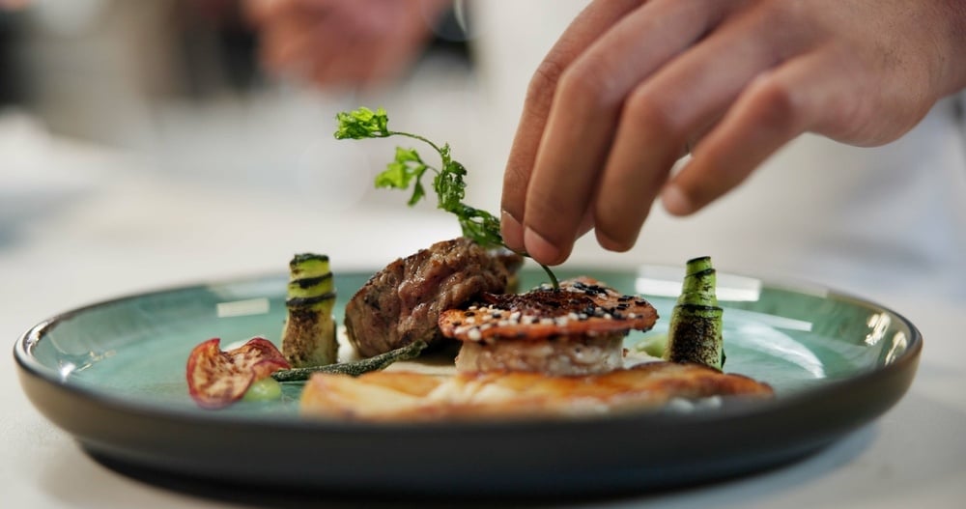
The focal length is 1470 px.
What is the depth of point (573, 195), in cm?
45.8
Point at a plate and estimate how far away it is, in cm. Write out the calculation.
Location: (549, 455)
Edges: (28, 394), (907, 387)
Size in pixels = sqrt((907 - 28)^2 + (394 - 387)^2) = 879 px
Physical size ≈ 23.1 cm
Depth = focal length * physical size / size in pixels = 1470 * 23.1 / 879 = 38.6 cm
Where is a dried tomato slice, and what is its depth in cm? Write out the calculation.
Location: (230, 370)
Edges: (187, 385), (280, 353)
Size in pixels = sqrt((280 - 187)^2 + (385 - 353)^2) = 98 px
Physical size ≈ 3.3 cm
Depth = focal length * physical size / size in pixels = 1470 * 3.3 / 98 = 49.5 cm
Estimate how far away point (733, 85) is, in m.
0.437
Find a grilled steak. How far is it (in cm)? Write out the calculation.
Location: (422, 293)
Edges: (347, 331), (519, 256)
Size in pixels = sqrt((519 - 347)^2 + (331 - 256)^2) = 188 px
Physical size ≈ 6.8 cm
Depth = focal length * physical size / size in pixels = 1470 * 6.8 / 188 = 53.2 cm
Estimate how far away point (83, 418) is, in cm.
39.4
